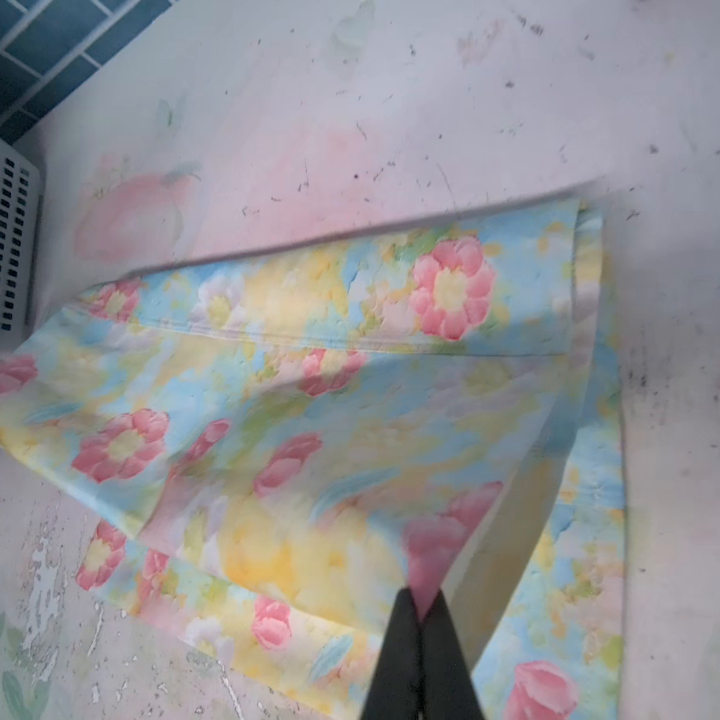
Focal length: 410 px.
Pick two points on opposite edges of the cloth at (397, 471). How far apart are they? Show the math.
True size ≈ 29.2 cm
Endpoints: (73, 496), (620, 455)
Size in pixels = √((620 − 73)² + (496 − 455)²) = 549 px
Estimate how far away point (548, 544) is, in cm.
19.9
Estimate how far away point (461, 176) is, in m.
0.246
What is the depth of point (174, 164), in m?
0.361
